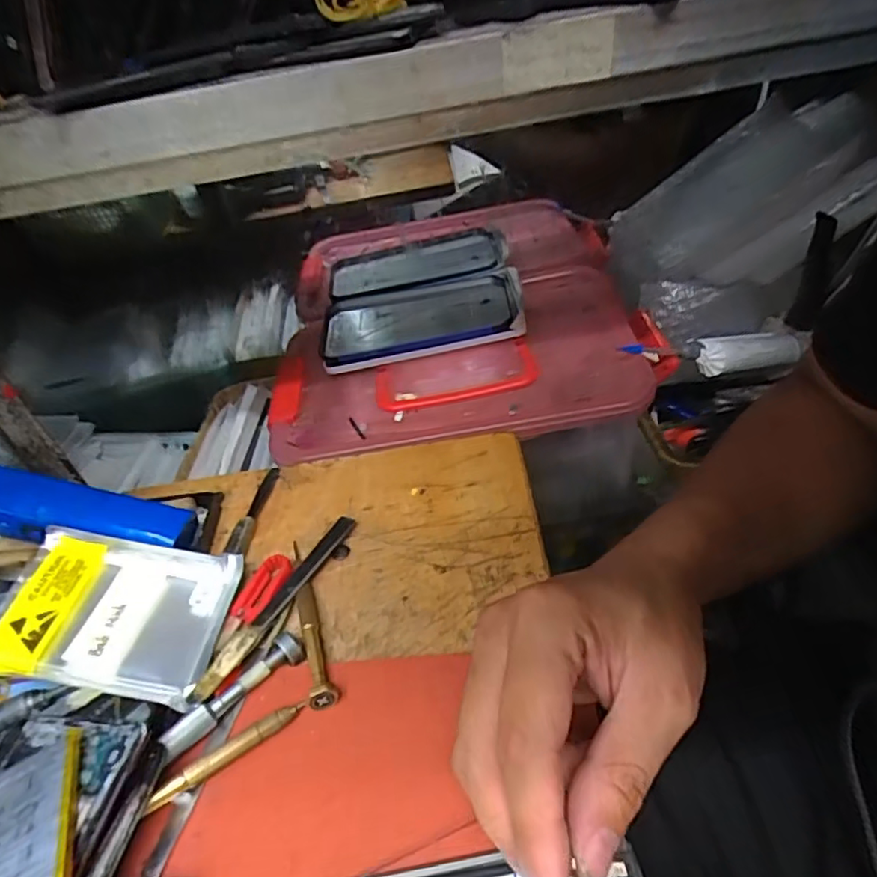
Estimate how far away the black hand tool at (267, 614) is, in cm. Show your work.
Opposite edges: (353, 518), (191, 701)
True span across the view: about 13.3 cm
Span in the image = sqrt((353 - 191)^2 + (701 - 518)^2) = 244 px
Focal length: about 600 px
Distance from the camera = focal length * true span / span in the image = 600 * 13.3 / 244 = 32.7 cm
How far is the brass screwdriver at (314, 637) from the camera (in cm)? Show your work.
Opposite edges: (296, 542), (317, 710)
True span across the view: about 9.0 cm
Span in the image = sqrt((317 - 296)^2 + (710 - 542)^2) = 169 px
Distance from the camera = focal length * true span / span in the image = 600 * 9.0 / 169 = 32.0 cm
